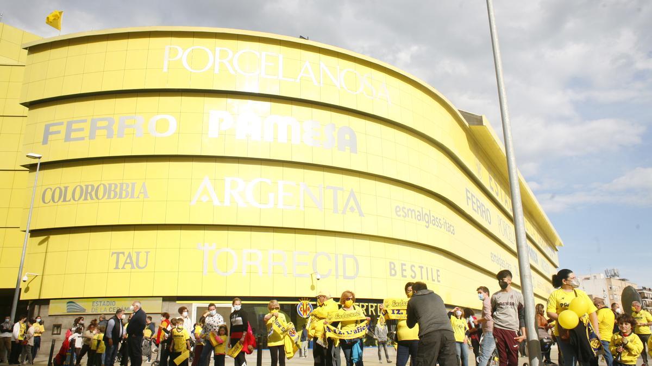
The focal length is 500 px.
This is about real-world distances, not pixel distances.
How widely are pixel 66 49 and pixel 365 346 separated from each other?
24.0 meters

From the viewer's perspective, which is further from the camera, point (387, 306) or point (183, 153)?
point (183, 153)

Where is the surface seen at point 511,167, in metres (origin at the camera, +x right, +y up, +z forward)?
(3.88, 0.32, 10.42)

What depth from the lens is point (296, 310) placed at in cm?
2689

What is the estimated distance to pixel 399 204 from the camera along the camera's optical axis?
31.4m

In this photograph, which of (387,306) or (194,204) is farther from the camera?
(194,204)

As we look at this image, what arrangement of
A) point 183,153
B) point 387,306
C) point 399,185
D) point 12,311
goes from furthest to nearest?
1. point 399,185
2. point 183,153
3. point 12,311
4. point 387,306

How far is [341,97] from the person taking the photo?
30.0m

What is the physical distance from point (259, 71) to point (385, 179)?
10147mm

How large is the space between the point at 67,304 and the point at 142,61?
43.9 feet

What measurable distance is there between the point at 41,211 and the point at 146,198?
5762 millimetres

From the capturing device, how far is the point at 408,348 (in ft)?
30.4

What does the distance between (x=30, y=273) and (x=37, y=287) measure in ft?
2.85

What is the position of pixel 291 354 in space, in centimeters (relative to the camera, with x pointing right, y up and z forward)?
(-81, -406, 1176)

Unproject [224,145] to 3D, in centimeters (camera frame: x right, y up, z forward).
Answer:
(-548, 205, 2678)

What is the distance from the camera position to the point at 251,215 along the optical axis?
26281mm

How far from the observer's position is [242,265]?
25.9 meters

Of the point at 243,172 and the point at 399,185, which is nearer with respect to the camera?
the point at 243,172

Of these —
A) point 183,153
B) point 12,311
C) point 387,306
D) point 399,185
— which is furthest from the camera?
point 399,185

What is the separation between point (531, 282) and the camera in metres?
9.11

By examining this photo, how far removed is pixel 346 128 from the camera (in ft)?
98.7

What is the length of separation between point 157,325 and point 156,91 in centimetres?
1242

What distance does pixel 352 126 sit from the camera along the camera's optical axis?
30.4m
